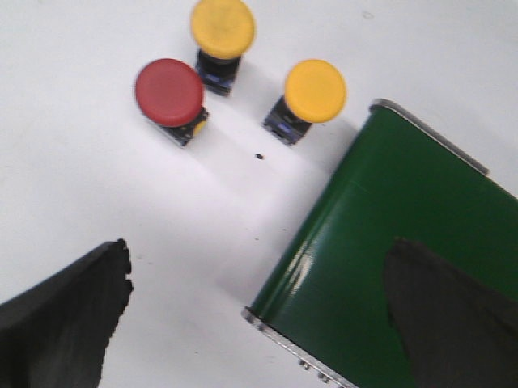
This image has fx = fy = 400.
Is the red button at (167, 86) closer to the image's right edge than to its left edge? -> No.
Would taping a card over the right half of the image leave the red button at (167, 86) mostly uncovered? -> Yes.
